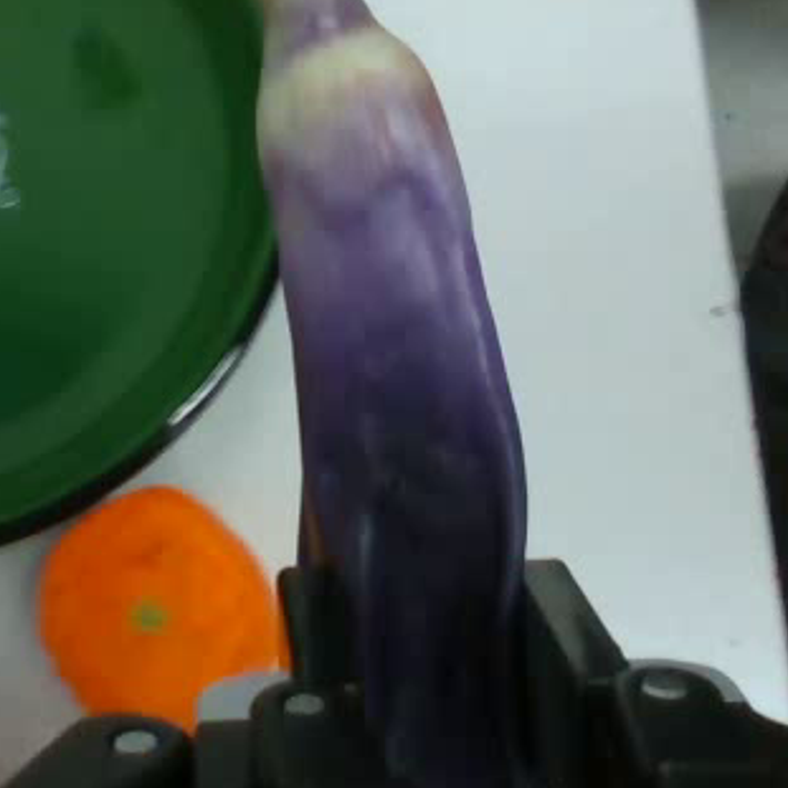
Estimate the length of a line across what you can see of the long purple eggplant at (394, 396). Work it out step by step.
Actual size ≈ 2.6 cm
Opposite edges: (299, 407), (508, 384)
Size in pixels = √((508 - 299)² + (407 - 384)²) = 210 px
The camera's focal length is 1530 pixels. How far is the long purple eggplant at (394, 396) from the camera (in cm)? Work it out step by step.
Depth = focal length · actual size / size in pixels = 1530 · 2.6 / 210 = 18.9 cm
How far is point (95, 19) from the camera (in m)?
0.435
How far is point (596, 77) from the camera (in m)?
0.435
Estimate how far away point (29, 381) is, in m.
0.416
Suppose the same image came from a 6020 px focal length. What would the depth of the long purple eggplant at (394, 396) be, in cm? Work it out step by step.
Depth = focal length · actual size / size in pixels = 6020 · 2.6 / 210 = 74.5 cm
